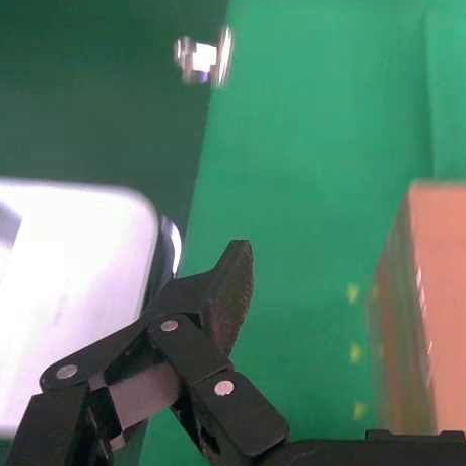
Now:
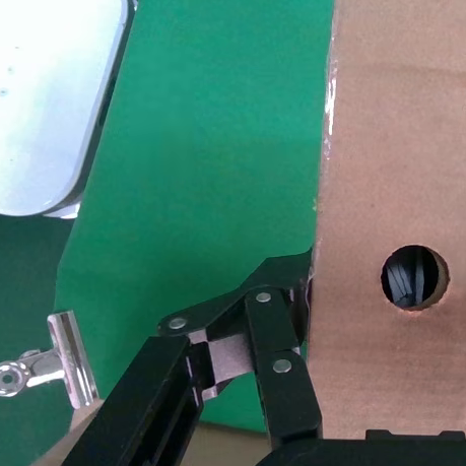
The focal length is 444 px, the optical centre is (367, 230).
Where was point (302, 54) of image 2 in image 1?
[318, 235]
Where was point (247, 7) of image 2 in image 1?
[270, 211]
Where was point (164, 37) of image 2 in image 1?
[211, 246]
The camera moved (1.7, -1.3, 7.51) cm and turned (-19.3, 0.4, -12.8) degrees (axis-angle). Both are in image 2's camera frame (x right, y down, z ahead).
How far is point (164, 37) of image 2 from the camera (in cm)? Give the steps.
Same point in image 1: (211, 246)
Lens distortion: small
Corrected for the turn = (211, 246) rotated by (19.3, -0.4, 12.8) degrees = (216, 55)
Disparity in x = 216 − 164 = 52 px
Pixels from centre = 216 − 367 = -151 px
Depth = (focal length × move right − pixels from centre × move ahead) / disparity = (444 × 1.7 − (-151) × 7.51) / 52 = (754.8 − (-1134.01)) / 52 = 1888.81 / 52 = 36.3 cm
